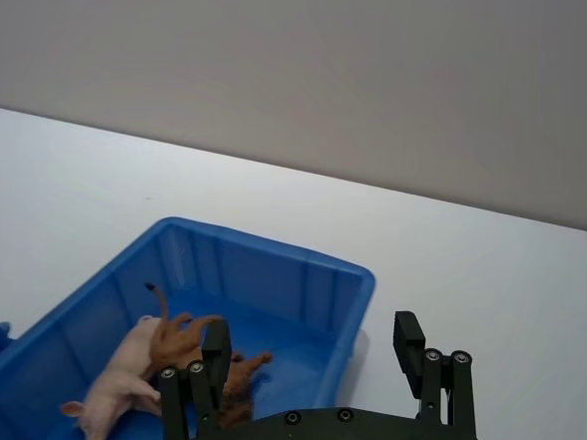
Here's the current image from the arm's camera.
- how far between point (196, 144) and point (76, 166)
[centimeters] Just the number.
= 16.4
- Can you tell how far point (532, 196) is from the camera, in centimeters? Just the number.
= 45.3
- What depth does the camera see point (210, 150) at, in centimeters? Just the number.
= 59.0
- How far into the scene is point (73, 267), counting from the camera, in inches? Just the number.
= 15.0
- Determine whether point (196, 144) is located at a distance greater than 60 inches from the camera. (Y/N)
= N
